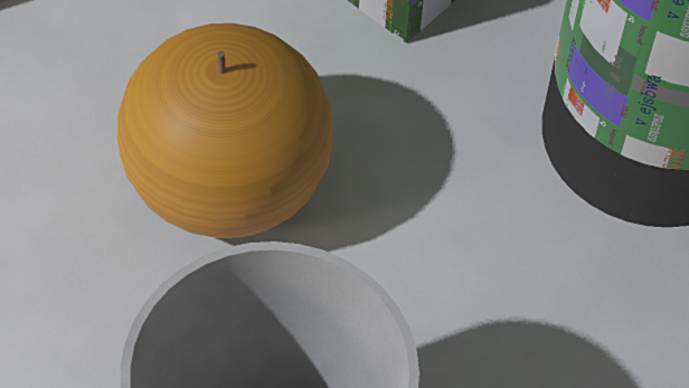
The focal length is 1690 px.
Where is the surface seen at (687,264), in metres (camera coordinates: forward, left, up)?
(0.637, -0.128, -0.026)

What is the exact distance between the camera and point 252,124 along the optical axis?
583 millimetres

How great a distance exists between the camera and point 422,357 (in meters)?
0.61

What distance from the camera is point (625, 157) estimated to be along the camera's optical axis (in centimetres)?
61.4

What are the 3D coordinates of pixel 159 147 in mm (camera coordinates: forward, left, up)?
(587, 64, 16)

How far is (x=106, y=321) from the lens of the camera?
0.62m

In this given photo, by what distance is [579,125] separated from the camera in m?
0.62

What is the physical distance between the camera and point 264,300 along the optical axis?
54.6cm

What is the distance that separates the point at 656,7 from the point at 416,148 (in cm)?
14.3

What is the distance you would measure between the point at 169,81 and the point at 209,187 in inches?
1.58

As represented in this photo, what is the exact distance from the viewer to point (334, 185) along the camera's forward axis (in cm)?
65.1

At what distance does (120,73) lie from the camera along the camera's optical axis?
67.7 centimetres

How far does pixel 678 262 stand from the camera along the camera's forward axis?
637 mm

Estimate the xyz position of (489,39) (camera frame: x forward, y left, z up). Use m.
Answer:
(0.691, -0.059, 0.063)
